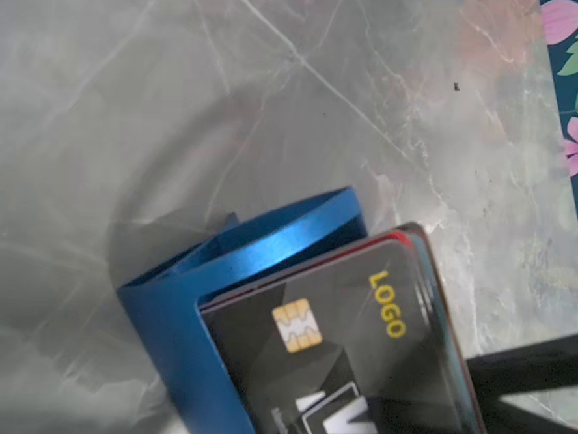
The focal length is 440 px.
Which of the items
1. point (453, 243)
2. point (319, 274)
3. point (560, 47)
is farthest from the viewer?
point (560, 47)

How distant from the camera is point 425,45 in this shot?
0.232m

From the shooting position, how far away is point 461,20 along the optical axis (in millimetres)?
269

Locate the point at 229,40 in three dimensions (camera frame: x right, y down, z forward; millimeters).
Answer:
(-19, -50, 139)

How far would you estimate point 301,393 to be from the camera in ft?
0.305

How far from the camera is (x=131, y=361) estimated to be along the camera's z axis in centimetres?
10.4

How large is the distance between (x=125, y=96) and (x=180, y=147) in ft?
0.060

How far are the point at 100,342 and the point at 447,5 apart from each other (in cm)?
24.6

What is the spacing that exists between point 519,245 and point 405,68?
15.6cm

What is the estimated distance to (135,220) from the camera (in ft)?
0.359

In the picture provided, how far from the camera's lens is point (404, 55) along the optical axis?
216mm

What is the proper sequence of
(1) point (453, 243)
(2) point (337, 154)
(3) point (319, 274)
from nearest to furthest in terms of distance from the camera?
(3) point (319, 274), (2) point (337, 154), (1) point (453, 243)

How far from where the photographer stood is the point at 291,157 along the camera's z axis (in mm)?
152

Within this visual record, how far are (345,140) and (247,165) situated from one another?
0.173ft

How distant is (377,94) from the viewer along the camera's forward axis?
0.640 feet

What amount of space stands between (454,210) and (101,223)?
0.614ft

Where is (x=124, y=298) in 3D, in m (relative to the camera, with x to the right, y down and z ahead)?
(-0.040, 0.019, 0.102)

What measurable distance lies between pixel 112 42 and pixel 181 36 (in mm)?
22

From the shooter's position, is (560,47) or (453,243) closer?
(453,243)

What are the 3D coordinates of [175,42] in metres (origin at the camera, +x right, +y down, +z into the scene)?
(-0.032, -0.045, 0.125)

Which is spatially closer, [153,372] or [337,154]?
[153,372]

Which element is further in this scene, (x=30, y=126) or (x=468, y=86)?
(x=468, y=86)

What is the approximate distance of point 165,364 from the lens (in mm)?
103
